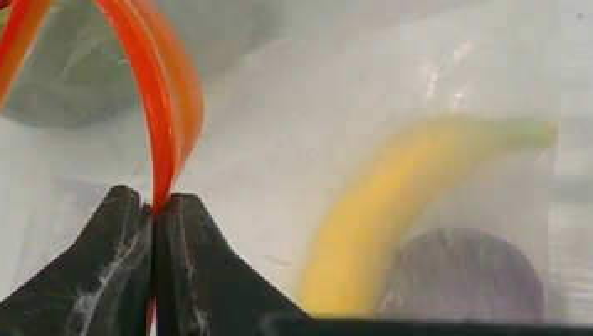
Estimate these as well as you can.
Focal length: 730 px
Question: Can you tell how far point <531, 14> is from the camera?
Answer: About 41.6 centimeters.

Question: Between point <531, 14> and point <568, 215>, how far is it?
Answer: About 11.1 centimeters.

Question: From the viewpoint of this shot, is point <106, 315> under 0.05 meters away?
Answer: No.

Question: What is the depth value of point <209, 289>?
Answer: About 9.3 centimeters.

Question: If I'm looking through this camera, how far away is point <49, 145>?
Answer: About 53.3 centimeters.

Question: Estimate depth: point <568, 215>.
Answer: About 38.9 centimeters.

